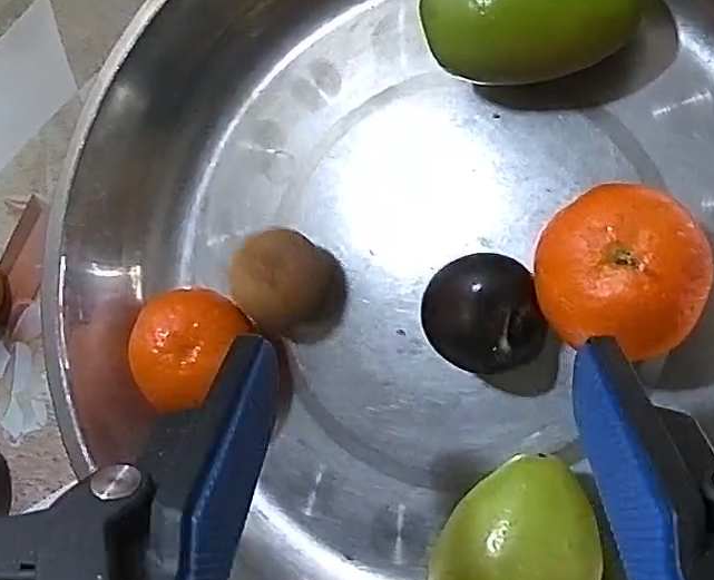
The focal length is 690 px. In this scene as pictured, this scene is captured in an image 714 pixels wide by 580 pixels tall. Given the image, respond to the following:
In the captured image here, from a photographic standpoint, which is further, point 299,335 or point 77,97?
point 77,97

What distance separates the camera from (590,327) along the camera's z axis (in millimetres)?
133

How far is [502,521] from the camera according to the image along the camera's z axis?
0.138m

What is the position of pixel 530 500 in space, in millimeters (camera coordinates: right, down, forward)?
(36, 46, 138)

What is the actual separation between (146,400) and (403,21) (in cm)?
13.4

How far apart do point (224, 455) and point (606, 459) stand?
5.5cm

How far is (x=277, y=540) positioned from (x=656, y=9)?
17.9cm

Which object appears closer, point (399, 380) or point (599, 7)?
point (599, 7)

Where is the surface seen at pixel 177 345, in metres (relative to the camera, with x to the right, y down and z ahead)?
(-0.046, 0.015, 0.172)

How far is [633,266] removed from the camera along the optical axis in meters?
0.127

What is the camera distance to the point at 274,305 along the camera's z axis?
0.580ft

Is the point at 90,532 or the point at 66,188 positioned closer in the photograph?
the point at 90,532

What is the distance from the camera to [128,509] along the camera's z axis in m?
0.077

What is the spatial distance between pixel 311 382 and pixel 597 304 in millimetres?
87

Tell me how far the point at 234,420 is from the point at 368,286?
0.091 metres

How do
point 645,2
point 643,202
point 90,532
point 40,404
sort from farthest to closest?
point 40,404 → point 645,2 → point 643,202 → point 90,532

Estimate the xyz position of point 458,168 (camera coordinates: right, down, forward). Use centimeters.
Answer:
(2.7, -3.2, 17.8)

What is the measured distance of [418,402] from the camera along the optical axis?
0.178 m

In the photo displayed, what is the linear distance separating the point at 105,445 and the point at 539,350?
121 millimetres

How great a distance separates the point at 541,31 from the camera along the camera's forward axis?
14.5 centimetres

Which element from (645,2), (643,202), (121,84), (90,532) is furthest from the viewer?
(121,84)

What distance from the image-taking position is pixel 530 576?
0.132 metres

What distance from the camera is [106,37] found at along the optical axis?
0.229 m
